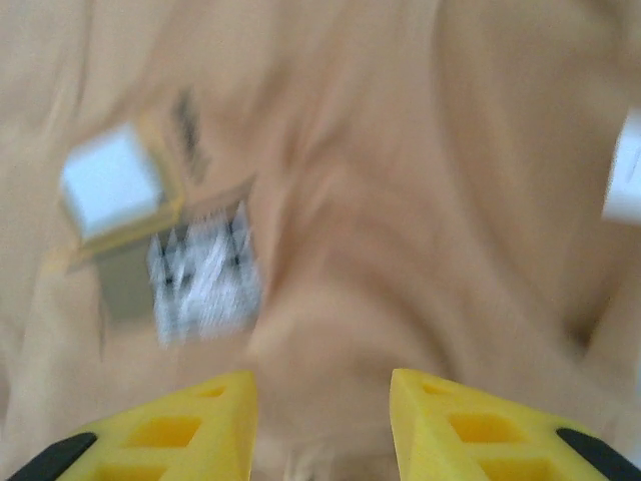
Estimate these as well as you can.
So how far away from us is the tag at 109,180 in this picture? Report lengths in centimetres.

23.8cm

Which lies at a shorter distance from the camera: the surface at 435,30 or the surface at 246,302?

the surface at 435,30

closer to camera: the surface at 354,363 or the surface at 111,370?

the surface at 354,363

